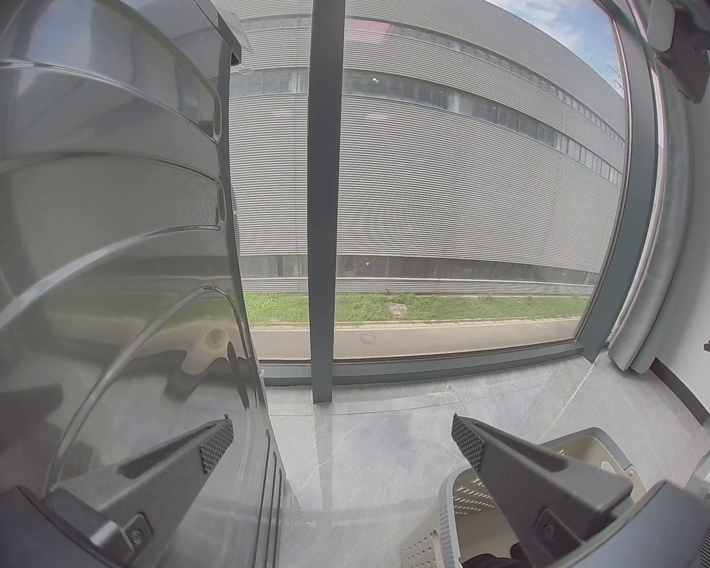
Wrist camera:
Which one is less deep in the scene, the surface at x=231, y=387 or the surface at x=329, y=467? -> the surface at x=231, y=387
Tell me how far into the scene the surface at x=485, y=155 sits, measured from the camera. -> 25.3 in
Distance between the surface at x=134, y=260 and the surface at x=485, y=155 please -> 33.6 in
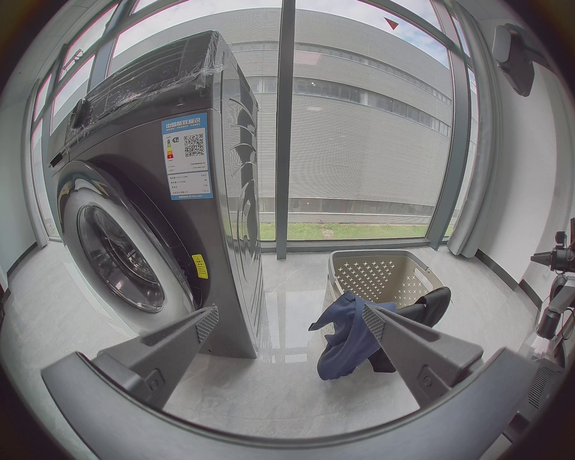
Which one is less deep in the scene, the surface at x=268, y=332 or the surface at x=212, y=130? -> the surface at x=212, y=130
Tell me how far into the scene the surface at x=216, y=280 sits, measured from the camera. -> 10.4 in
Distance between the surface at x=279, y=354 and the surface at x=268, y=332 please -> 4.2 in
